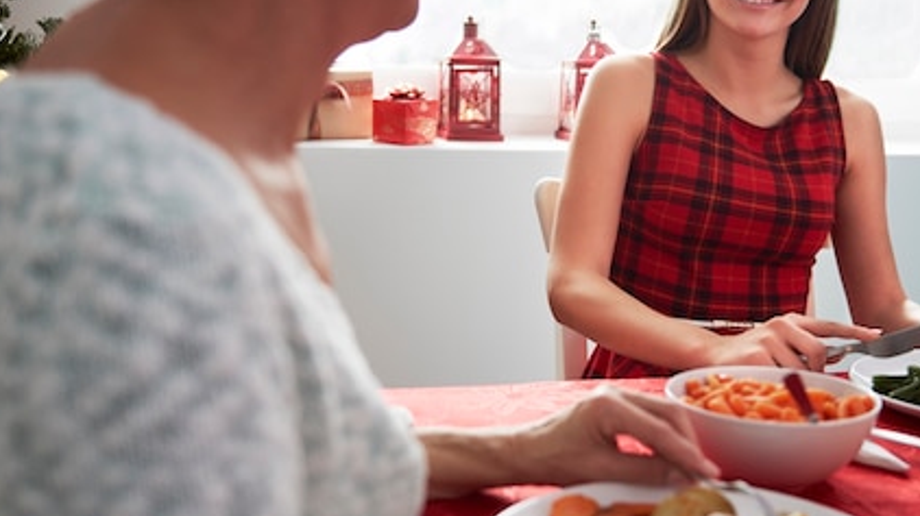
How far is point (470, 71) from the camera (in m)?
2.646
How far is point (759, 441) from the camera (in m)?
1.054
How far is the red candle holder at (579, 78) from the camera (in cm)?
273.4
